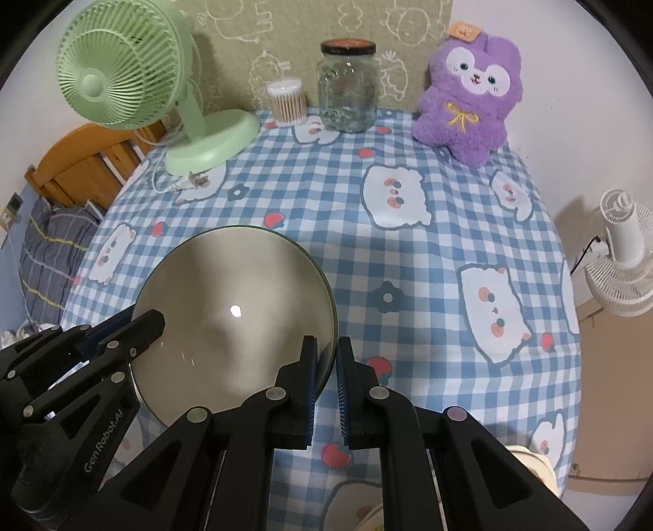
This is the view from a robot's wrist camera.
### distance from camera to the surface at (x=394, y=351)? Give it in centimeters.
19.6 cm

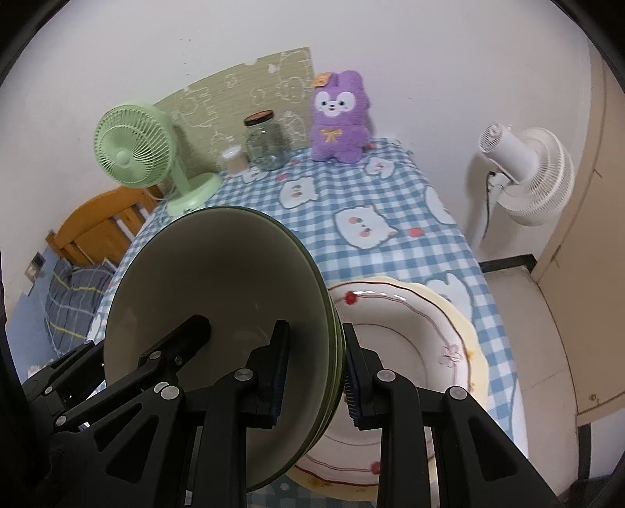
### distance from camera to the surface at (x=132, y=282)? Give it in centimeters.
11.0 cm

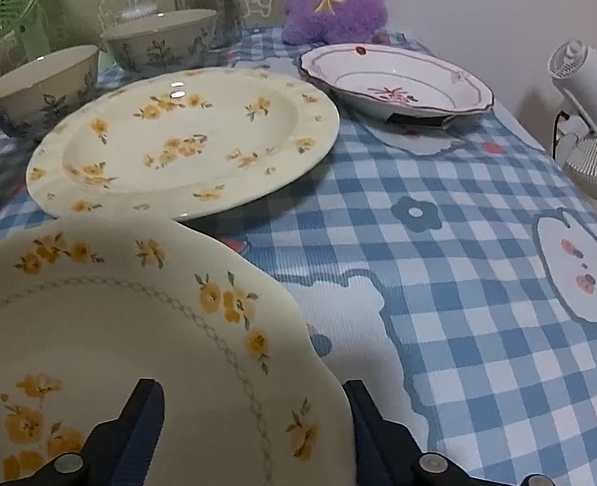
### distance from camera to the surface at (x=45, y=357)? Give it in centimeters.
13.3 cm

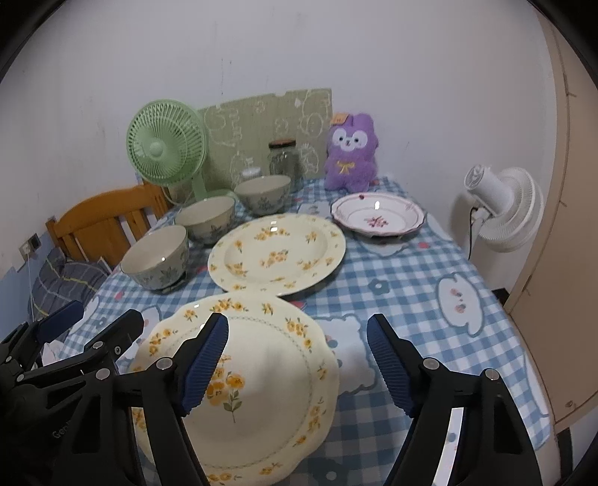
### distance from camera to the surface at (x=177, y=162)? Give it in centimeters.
42.2 cm

